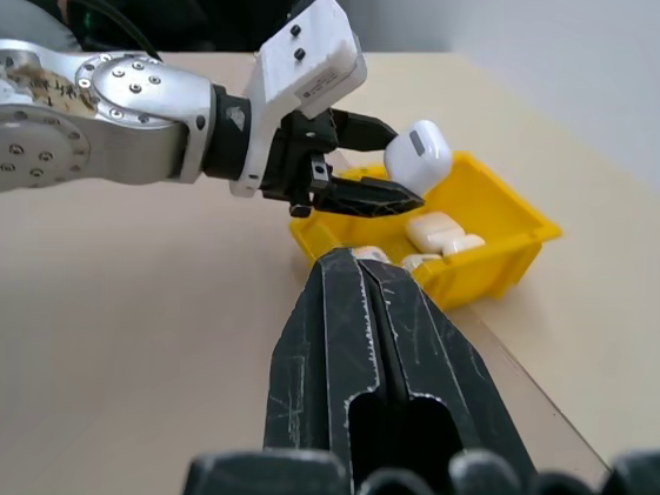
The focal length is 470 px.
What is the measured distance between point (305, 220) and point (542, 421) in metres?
0.212

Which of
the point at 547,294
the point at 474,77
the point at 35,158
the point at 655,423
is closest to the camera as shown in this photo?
the point at 35,158

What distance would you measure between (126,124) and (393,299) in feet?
0.634

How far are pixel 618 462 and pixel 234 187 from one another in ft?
0.816

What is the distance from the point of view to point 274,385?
0.062 m

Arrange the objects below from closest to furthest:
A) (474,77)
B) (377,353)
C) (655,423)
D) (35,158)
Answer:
1. (377,353)
2. (35,158)
3. (655,423)
4. (474,77)

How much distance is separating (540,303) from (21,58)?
38.9cm

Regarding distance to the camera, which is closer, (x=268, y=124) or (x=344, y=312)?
(x=344, y=312)

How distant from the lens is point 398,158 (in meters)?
0.306

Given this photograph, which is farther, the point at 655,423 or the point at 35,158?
the point at 655,423

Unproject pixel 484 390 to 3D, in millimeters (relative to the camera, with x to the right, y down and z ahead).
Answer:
(21, 19, 63)

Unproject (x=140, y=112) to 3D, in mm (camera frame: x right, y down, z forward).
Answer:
(-92, -66, 224)

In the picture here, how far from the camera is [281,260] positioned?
1.217ft

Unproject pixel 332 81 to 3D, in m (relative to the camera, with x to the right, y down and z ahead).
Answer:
(0.001, -0.079, 0.221)

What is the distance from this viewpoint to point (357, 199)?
0.283 meters

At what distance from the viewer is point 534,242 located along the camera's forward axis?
0.337 metres

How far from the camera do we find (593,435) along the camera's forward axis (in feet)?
1.006

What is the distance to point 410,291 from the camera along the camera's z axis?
3.00 inches

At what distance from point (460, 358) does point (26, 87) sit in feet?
0.726

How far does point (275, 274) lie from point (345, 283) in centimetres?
28.7

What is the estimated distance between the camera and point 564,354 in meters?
0.354

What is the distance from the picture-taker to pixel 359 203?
288mm

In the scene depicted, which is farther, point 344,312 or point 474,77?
point 474,77
